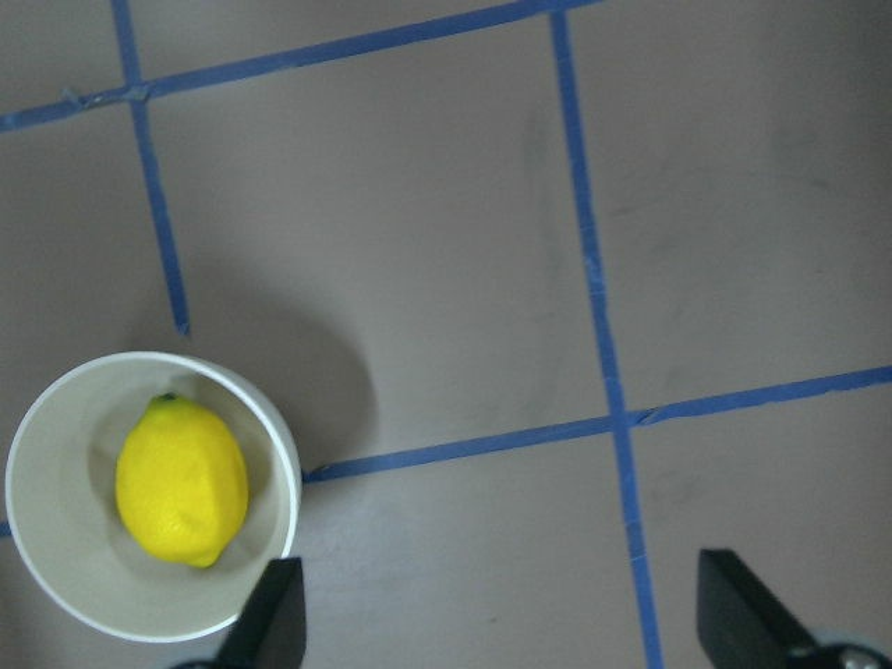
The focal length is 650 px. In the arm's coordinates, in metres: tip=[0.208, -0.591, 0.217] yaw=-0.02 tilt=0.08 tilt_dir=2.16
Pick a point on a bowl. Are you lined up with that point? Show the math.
Bowl: pixel (57, 531)
Where the gripper would land: (488, 415)
Gap right in the picture ≈ -0.232 m
Gap up in the picture ≈ -0.051 m
Picture right, in the arm's axes = (cos(yaw), sin(yaw)) = (cos(-0.02), sin(-0.02)) = (1.000, -0.020)
Picture up, in the arm's axes = (-sin(yaw), cos(yaw)) = (0.020, 1.000)
Move = gap right × picture right + gap up × picture up = -0.232 × (1.000, -0.020) + (-0.051) × (0.020, 1.000) = (-0.233, -0.046) m
Target = tip + move = (0.208, -0.591) + (-0.233, -0.046) = (-0.025, -0.637) m
Distance to move = √((-0.233)² + (-0.046)²) = 0.237 m
Lined up (within 0.02 m)? 0.237 ≥ 0.02, so no
